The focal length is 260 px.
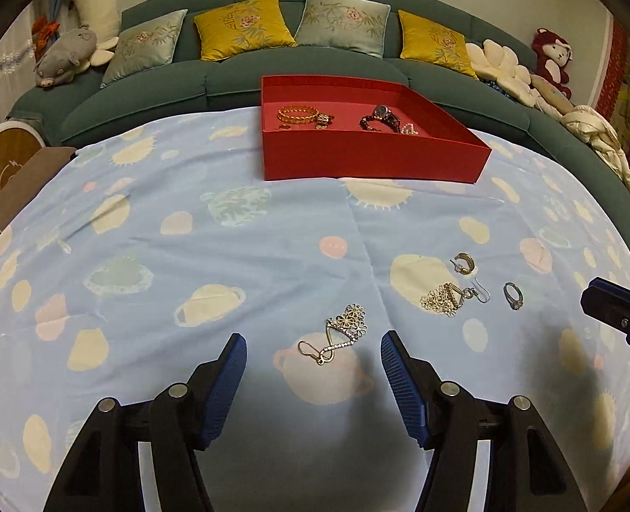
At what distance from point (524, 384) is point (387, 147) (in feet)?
0.72

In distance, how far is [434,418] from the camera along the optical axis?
0.06 metres

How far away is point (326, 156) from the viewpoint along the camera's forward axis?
8.54 inches

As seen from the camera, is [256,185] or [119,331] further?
[256,185]

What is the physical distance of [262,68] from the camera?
0.71 m

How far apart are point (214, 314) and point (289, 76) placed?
1.228 ft

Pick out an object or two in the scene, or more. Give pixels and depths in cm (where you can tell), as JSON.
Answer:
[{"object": "red tray", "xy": [369, 157], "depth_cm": 22.3}, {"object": "brown card", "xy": [29, 182]}, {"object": "hoop earring", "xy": [464, 263]}, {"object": "gold bracelet", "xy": [298, 112]}, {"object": "silver flower earring", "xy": [342, 332], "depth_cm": 14.5}]

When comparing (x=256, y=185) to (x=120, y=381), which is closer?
(x=120, y=381)

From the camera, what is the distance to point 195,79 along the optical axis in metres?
0.69

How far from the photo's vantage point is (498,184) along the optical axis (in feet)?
0.89

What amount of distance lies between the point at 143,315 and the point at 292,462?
123mm

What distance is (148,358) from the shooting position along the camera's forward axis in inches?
4.77

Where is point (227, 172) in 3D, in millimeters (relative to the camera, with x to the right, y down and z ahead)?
(-85, -82, 238)

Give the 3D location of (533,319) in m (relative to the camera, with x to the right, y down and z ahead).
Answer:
(0.176, 0.047, 0.153)

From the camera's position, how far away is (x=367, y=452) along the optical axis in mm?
102

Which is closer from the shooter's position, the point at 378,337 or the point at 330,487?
the point at 330,487

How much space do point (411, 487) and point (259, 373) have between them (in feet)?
0.34

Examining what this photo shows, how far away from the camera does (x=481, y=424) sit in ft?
0.19
